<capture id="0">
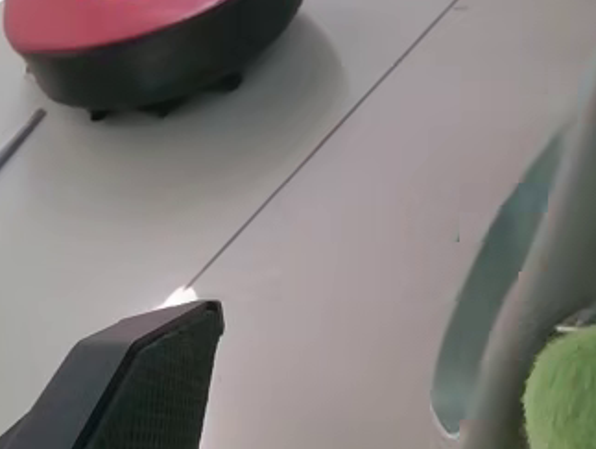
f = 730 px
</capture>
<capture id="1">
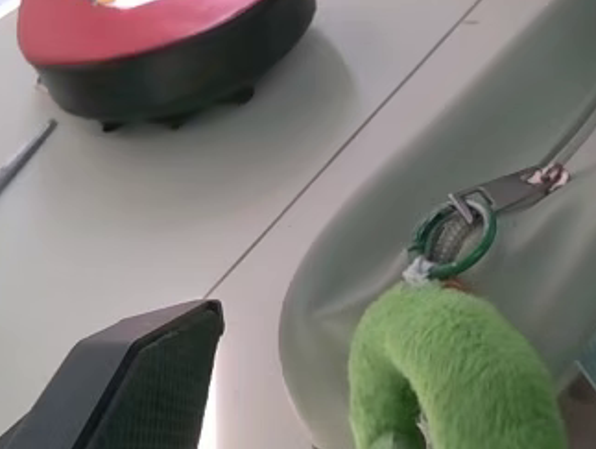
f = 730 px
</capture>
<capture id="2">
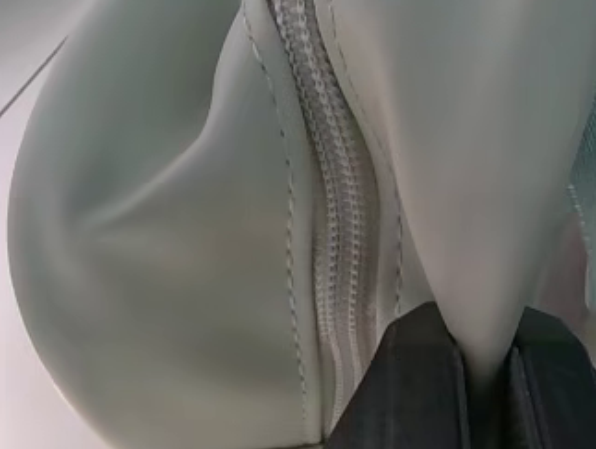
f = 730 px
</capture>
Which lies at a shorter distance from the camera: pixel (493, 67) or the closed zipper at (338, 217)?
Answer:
I'd say pixel (493, 67).
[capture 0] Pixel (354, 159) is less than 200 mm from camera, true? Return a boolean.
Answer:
False
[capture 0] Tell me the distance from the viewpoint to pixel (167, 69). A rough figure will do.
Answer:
It's about 462 mm away.
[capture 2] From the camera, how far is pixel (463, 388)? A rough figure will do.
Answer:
Somewhere near 69 mm.
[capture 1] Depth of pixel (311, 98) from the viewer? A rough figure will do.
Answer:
474 mm.
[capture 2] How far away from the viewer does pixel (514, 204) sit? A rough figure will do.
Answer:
I'd say 75 mm.
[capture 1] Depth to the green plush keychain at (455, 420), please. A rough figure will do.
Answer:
That's 107 mm.
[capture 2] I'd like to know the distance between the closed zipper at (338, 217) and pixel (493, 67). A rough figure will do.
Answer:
Estimated: 31 mm.
